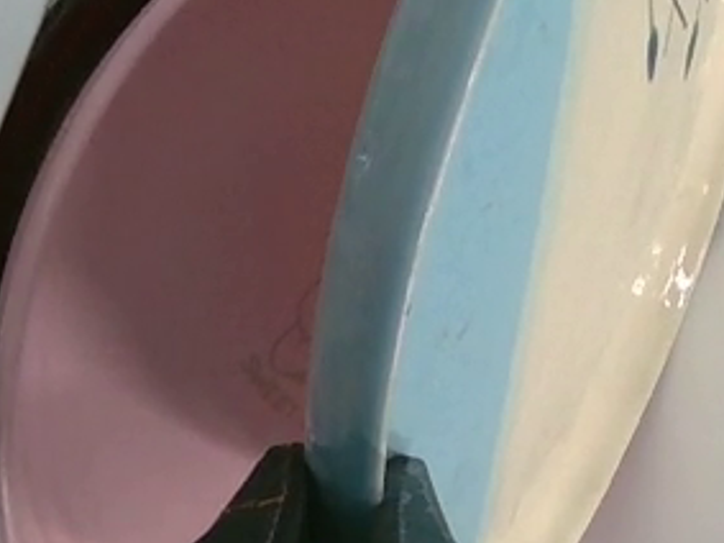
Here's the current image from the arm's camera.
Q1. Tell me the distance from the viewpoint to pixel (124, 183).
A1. 17.5 centimetres

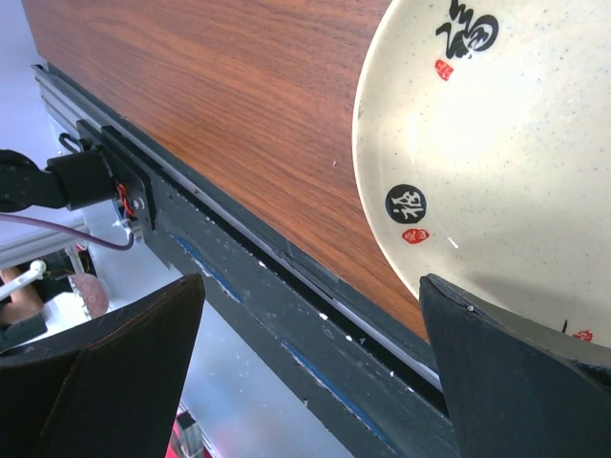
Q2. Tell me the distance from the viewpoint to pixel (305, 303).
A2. 26.5 centimetres

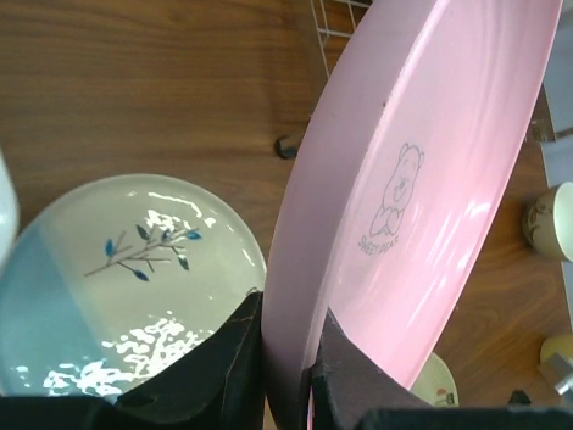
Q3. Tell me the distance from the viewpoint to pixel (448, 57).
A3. 17.1 centimetres

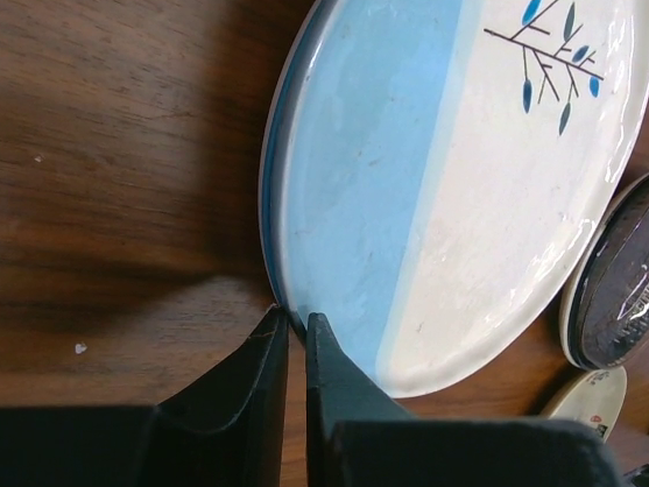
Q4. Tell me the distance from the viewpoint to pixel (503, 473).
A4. 3.1 centimetres

